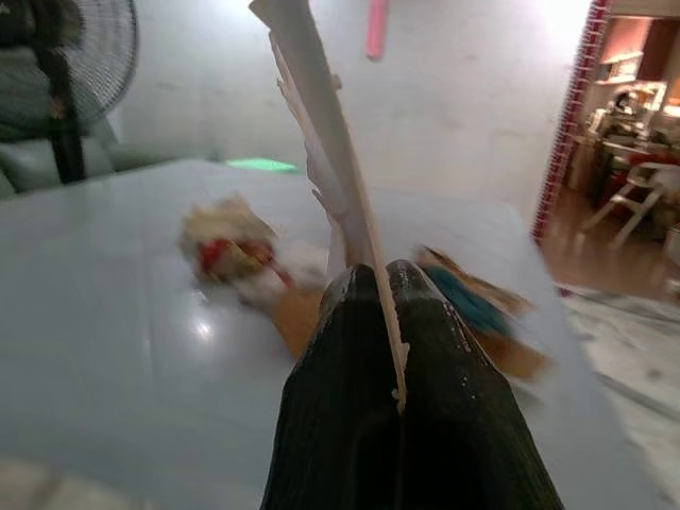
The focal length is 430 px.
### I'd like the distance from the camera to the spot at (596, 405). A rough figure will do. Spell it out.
Twelve inches.

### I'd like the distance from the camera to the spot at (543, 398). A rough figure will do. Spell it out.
Twelve inches.

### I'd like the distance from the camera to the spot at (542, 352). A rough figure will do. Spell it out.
Fourteen inches.

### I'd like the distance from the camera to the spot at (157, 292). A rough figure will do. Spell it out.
Sixteen inches.

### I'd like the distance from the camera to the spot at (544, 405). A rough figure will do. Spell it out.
Twelve inches.

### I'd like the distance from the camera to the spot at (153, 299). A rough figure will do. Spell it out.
Sixteen inches.

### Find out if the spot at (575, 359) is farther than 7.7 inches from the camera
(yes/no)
Yes.

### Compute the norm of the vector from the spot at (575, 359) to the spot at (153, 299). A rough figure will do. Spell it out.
Fifteen inches.

